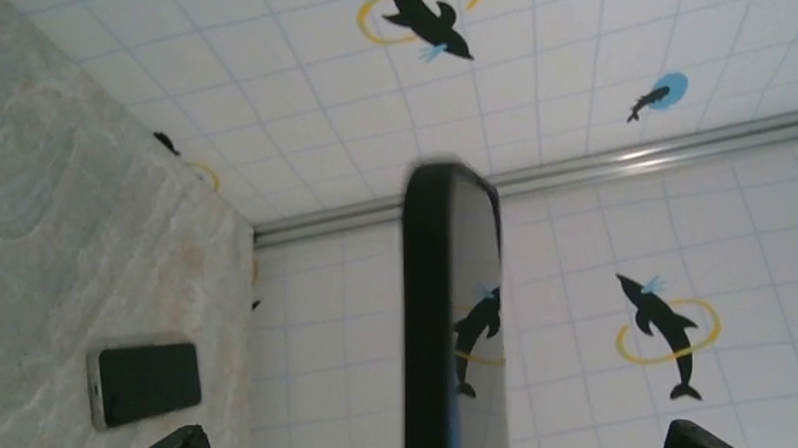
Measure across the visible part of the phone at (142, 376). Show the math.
Actual span ≈ 6.8 cm
Edges: (139, 345), (148, 417)
Span in pixels = √((148 − 139)² + (417 − 345)²) = 73 px
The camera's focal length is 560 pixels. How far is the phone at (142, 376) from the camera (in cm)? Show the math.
Depth = focal length × actual span ÷ span in pixels = 560 × 6.8 ÷ 73 = 52.2 cm
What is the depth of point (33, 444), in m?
0.409
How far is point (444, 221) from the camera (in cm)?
10.7
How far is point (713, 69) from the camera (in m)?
0.686
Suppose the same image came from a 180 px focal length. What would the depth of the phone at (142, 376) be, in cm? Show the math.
Depth = focal length × actual span ÷ span in pixels = 180 × 6.8 ÷ 73 = 16.8 cm
